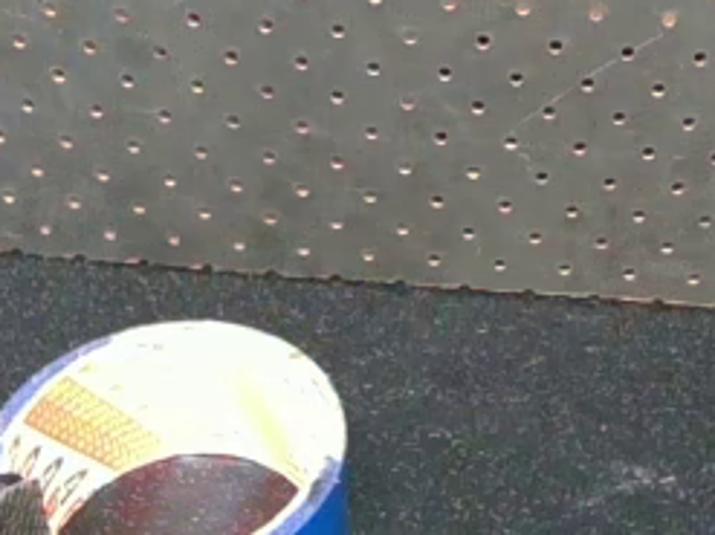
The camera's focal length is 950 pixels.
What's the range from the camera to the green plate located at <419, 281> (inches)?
Not visible.
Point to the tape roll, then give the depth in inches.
<175, 507>, 11.6 inches
